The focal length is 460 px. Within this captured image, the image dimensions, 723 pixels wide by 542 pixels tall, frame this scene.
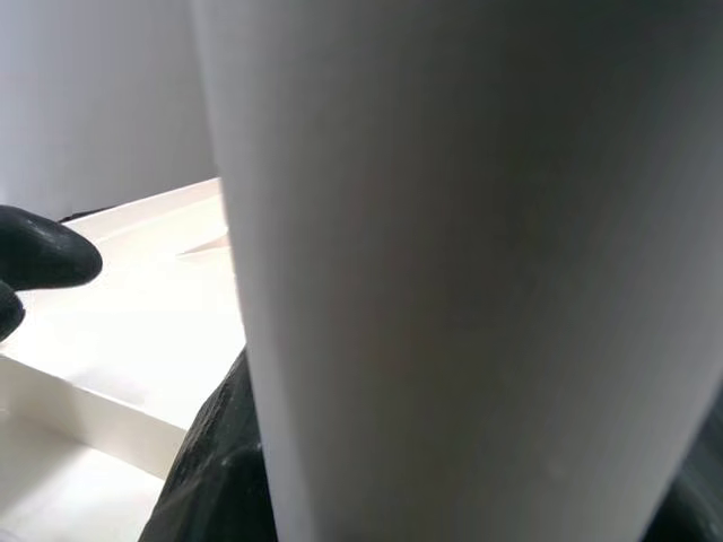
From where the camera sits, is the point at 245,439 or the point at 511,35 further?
the point at 245,439

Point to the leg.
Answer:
(452, 271)

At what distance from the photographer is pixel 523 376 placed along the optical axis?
5.6 centimetres

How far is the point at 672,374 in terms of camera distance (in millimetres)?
57

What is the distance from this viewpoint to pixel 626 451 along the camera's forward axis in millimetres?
60

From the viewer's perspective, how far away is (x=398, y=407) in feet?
0.194

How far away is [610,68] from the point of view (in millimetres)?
44

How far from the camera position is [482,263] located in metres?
0.051

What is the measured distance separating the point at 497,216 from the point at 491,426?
0.028m

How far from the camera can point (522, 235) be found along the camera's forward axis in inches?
1.94

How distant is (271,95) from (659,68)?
0.127 ft

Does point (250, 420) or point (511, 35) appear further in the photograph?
point (250, 420)

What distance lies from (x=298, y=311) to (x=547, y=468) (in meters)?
0.039

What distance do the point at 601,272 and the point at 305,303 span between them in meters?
0.034

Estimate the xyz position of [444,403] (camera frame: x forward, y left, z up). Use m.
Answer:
(0.058, -0.010, -0.018)

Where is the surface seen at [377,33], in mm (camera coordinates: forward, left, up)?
(44, -2, 22)

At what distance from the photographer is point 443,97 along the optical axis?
45 millimetres
